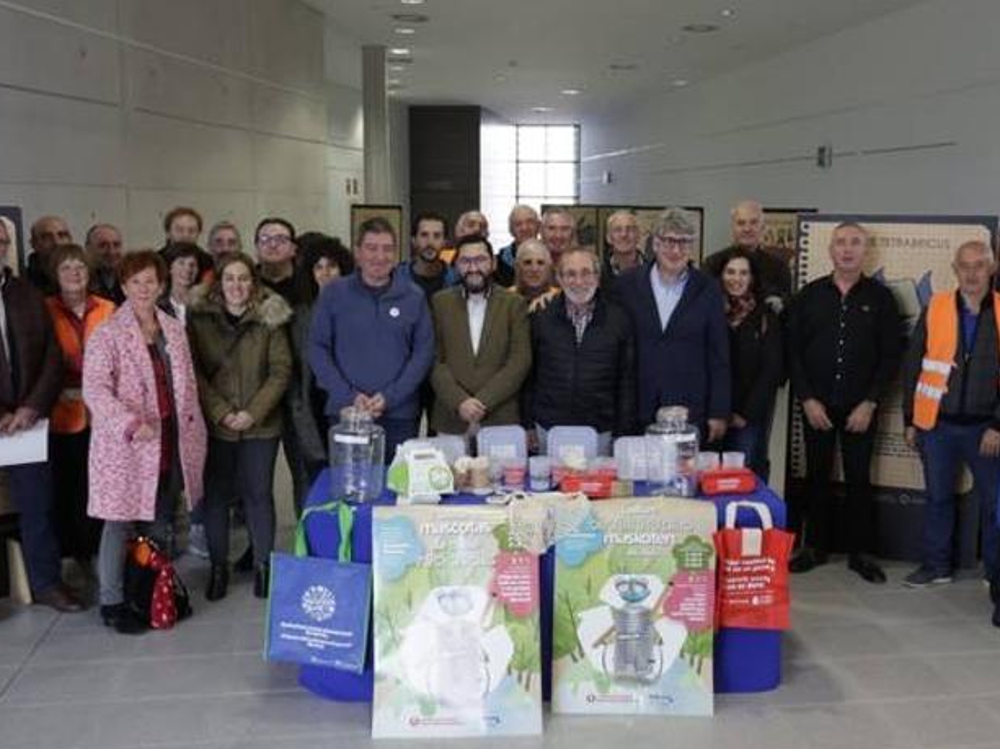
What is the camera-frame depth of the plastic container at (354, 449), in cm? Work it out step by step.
Edge pixels: (355, 406), (354, 504)
Actual size across the line of sight: about 32.4 cm
Size in the image = sqrt((355 - 354)^2 + (504 - 406)^2) = 98 px
Focal length: about 1090 px
Distance from the camera = focal length * actual size / size in the image = 1090 * 32.4 / 98 = 360.4 cm
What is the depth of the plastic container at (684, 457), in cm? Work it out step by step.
Edge pixels: (664, 406), (691, 495)
Actual size across the line of sight: about 30.5 cm
Size in the image = sqrt((691 - 664)^2 + (495 - 406)^2) = 93 px
Distance from the camera = focal length * actual size / size in the image = 1090 * 30.5 / 93 = 357.5 cm
